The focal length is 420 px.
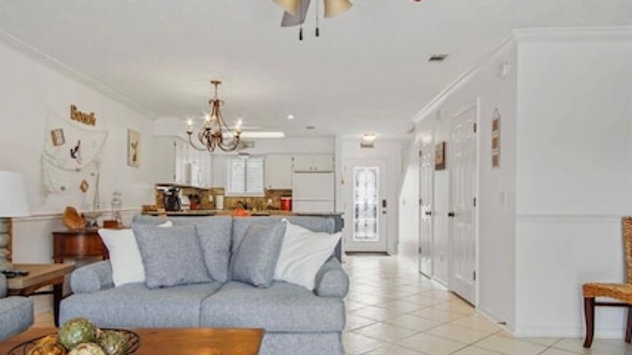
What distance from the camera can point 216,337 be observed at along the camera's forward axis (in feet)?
5.40

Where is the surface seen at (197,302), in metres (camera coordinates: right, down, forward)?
(-0.67, 0.70, 2.30)

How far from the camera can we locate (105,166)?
4982 mm

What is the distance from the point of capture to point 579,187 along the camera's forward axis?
3.39 metres

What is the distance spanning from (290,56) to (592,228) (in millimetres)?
2870

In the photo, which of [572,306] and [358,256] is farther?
[358,256]

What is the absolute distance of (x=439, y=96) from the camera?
5.27m

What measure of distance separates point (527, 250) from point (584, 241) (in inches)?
17.1

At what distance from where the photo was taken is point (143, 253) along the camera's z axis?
2651 mm

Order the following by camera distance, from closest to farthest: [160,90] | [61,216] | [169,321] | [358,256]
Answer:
[169,321]
[61,216]
[160,90]
[358,256]

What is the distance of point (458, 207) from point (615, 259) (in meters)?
1.60

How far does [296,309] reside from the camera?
7.31ft

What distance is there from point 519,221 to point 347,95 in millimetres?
2613

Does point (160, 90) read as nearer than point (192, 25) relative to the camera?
No

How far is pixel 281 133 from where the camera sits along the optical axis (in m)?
7.76

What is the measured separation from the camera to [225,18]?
308 centimetres

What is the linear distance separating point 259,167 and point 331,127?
1.84 m

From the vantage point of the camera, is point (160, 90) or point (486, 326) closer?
point (486, 326)

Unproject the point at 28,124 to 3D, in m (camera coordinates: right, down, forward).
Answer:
(-2.55, -0.46, 3.71)

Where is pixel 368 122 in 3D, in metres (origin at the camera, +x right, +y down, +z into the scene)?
(0.84, -0.88, 6.96)

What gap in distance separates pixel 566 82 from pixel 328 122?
397 cm

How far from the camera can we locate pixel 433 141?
573 cm

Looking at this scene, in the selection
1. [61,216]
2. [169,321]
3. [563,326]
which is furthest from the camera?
[61,216]
